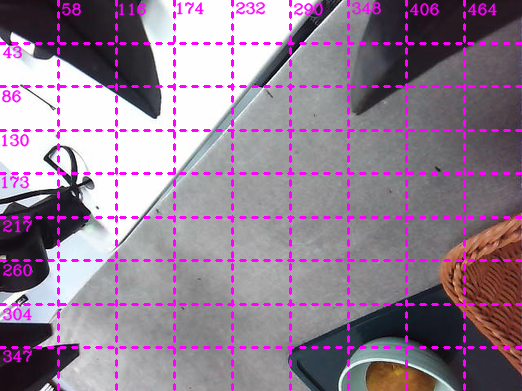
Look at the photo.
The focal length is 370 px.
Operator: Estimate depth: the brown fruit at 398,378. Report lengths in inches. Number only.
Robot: 14.5
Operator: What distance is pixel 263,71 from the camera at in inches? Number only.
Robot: 13.0
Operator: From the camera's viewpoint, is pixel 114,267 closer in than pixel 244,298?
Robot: No.
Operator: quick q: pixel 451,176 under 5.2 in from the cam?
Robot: No.
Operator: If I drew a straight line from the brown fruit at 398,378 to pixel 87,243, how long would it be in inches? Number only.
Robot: 17.8
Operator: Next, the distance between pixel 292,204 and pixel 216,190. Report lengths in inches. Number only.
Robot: 3.5
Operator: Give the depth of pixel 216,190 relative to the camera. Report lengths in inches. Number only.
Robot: 16.3
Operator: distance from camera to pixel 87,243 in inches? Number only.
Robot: 22.1
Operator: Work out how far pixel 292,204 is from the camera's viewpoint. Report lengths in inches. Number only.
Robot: 15.0
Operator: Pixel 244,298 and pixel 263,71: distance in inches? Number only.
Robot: 11.3
